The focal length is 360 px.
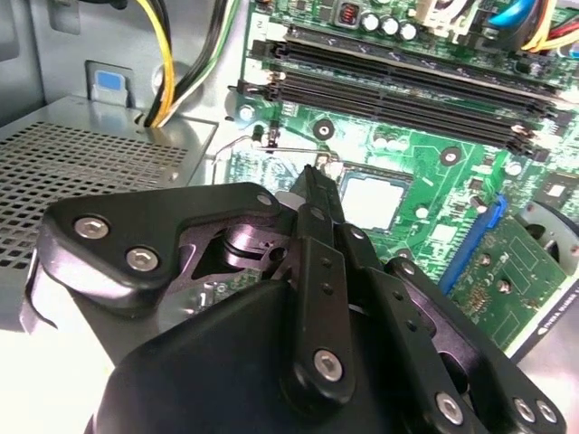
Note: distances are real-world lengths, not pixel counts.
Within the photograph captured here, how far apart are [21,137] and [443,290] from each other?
0.259 m

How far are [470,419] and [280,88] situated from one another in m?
0.157

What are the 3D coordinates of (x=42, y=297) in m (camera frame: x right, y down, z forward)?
(-0.051, 0.017, 0.074)

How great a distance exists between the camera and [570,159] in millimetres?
204

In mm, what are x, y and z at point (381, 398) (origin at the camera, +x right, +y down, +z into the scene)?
(19, 37, 72)

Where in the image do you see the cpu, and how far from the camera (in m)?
(368, 199), 0.216 m

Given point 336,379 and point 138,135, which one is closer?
point 336,379

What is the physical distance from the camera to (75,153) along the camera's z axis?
5.89 inches

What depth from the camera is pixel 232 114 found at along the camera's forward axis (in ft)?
0.667

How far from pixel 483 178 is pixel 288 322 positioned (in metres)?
0.185

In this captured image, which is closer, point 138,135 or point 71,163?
point 71,163

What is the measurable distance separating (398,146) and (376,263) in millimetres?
107

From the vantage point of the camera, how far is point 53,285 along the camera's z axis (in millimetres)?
69

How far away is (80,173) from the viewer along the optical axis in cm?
13.8

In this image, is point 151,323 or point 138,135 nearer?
point 151,323

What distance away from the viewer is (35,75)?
0.634 feet

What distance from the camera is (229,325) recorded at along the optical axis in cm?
7.2

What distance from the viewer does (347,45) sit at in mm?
154
